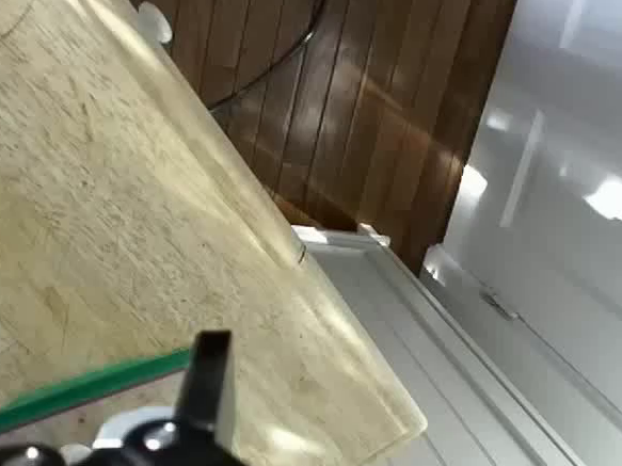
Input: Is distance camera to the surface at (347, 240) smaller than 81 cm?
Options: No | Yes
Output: No
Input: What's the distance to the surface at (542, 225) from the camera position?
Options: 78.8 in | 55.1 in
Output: 55.1 in
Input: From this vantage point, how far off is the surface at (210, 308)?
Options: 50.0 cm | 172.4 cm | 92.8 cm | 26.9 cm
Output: 50.0 cm
